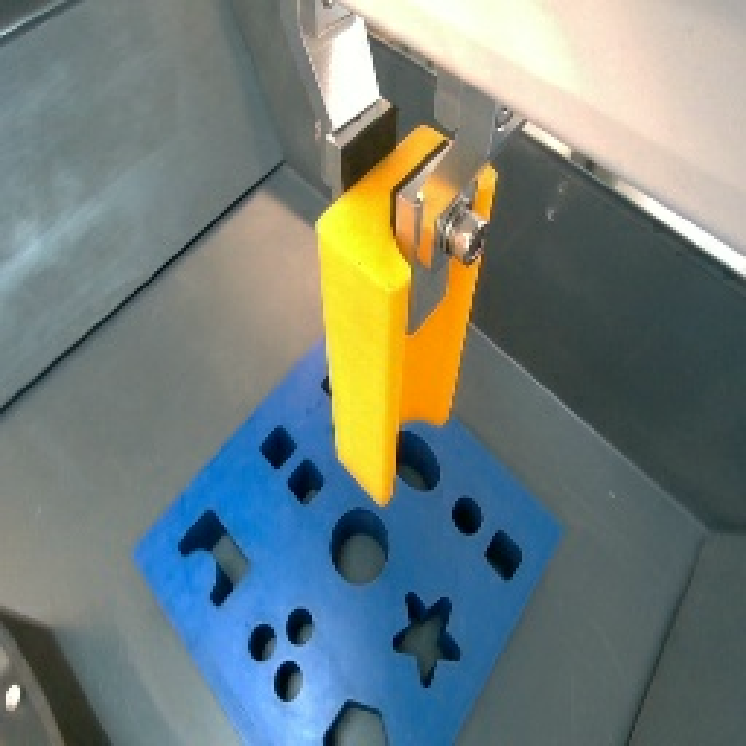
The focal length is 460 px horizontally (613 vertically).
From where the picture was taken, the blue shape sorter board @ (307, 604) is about 31.6 centimetres away.
